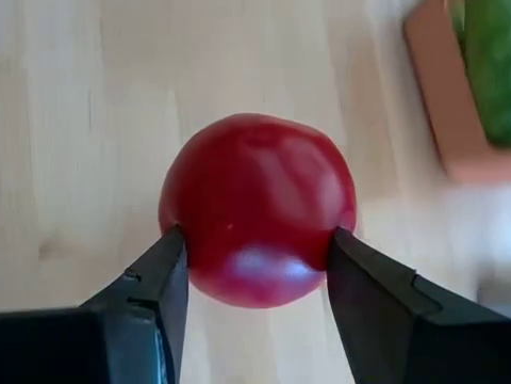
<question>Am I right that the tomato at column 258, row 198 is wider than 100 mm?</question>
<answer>no</answer>
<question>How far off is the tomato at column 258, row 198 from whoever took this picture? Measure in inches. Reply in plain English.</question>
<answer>The camera is separated from the tomato at column 258, row 198 by 3.8 in.</answer>
